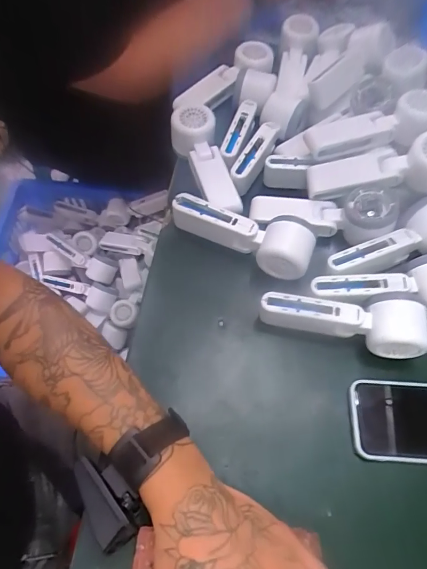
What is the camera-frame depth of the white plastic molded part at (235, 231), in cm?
44.2
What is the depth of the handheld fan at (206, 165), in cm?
49.6
